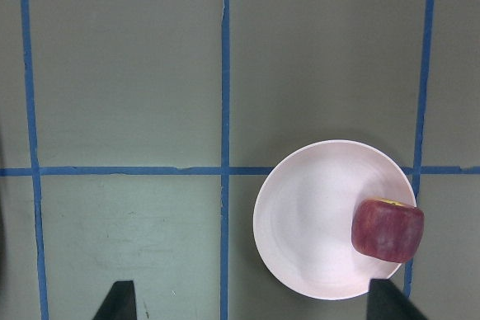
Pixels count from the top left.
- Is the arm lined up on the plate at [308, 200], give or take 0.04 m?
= no
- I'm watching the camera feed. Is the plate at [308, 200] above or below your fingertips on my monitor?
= above
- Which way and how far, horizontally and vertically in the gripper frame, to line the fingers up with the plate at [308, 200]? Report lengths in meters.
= 0.088 to the right, 0.032 down
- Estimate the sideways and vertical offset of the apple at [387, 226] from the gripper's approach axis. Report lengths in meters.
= 0.160 to the right, 0.046 down
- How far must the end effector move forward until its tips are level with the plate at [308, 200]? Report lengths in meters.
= 0.323
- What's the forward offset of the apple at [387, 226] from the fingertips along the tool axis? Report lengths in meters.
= 0.256
